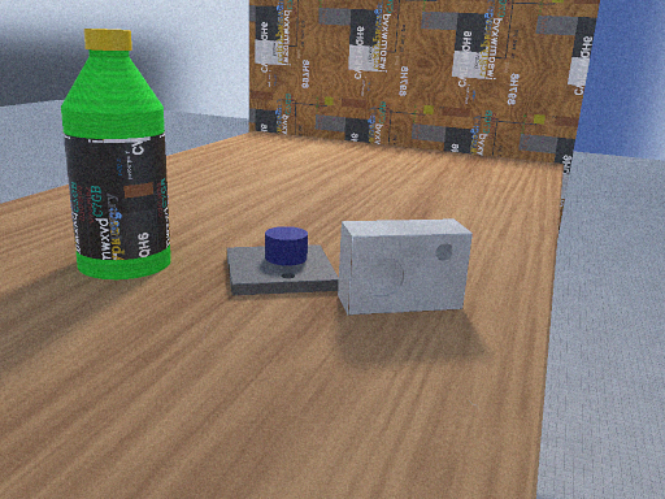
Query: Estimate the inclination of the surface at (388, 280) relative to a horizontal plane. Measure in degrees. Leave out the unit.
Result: 90
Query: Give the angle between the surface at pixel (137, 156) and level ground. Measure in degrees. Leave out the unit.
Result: 90
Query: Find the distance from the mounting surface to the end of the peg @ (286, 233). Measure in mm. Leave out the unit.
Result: 20
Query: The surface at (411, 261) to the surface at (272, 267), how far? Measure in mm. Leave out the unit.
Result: 110
